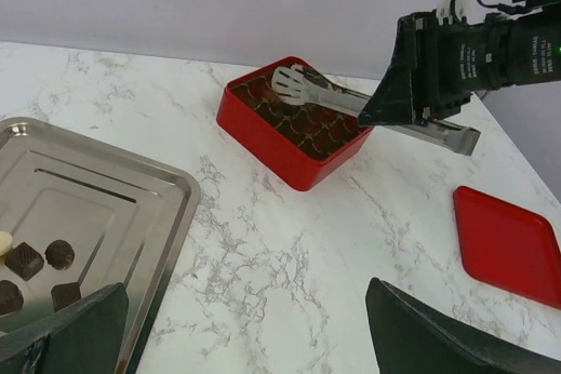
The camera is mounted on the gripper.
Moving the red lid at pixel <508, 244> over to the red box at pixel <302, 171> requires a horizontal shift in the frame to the left.
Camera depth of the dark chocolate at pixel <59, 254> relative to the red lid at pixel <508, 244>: closer.
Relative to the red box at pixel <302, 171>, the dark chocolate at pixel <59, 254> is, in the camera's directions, 267 mm left, 108 mm down and 136 mm back.
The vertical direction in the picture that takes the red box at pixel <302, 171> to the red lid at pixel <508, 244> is down.
